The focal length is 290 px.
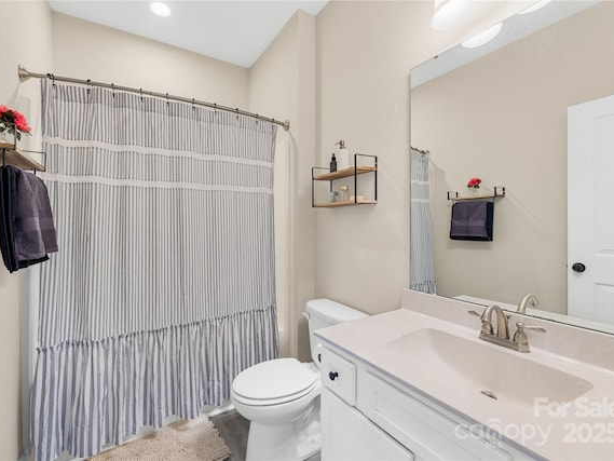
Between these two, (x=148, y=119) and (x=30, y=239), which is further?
(x=148, y=119)

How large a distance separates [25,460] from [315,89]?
9.20ft

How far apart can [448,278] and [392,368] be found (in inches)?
25.0

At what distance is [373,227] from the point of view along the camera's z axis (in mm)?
1683

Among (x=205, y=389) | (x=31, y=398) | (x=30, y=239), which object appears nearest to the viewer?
(x=30, y=239)

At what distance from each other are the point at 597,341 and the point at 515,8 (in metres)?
1.19

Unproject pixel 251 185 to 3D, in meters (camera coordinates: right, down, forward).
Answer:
(-0.39, -0.32, 2.01)

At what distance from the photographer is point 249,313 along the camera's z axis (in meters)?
2.01

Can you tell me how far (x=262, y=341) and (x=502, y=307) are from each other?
1520 mm

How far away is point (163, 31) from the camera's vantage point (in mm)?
2191

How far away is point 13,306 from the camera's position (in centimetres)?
136

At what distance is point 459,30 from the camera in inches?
49.2

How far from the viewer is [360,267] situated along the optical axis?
1773 millimetres

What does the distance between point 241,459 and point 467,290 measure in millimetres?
1478

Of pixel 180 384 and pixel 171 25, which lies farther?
pixel 171 25

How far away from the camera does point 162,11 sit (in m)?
1.97

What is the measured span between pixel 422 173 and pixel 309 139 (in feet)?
3.22

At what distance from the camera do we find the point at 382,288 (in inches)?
64.3

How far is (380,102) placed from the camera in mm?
1617

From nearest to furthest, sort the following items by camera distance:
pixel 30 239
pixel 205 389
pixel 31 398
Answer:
pixel 30 239 < pixel 31 398 < pixel 205 389

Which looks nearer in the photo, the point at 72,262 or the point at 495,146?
the point at 495,146

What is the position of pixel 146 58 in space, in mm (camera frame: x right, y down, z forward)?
(-1302, -1387, 2276)

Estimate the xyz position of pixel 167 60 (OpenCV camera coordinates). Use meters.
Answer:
(-1.17, -1.42, 2.36)
